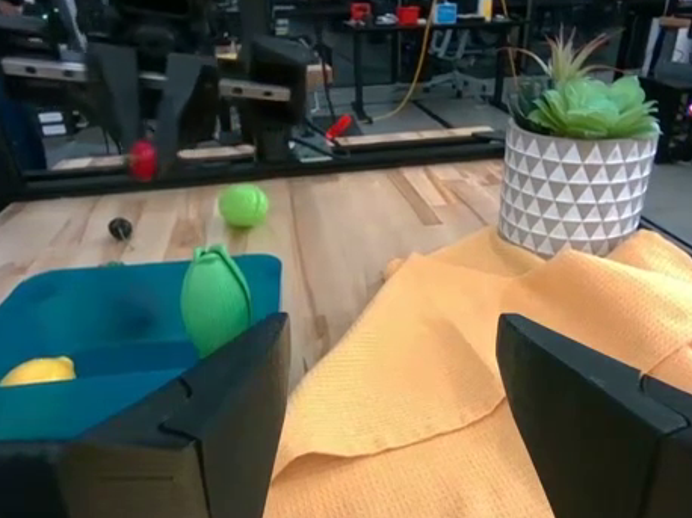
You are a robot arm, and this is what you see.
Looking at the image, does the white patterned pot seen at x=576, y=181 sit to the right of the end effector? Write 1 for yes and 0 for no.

1

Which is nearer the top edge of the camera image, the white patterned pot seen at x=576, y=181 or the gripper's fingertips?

the white patterned pot seen at x=576, y=181

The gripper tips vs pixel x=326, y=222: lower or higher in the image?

lower

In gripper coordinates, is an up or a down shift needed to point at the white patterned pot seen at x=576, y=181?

down

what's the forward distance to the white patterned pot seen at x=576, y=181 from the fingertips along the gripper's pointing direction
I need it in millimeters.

315

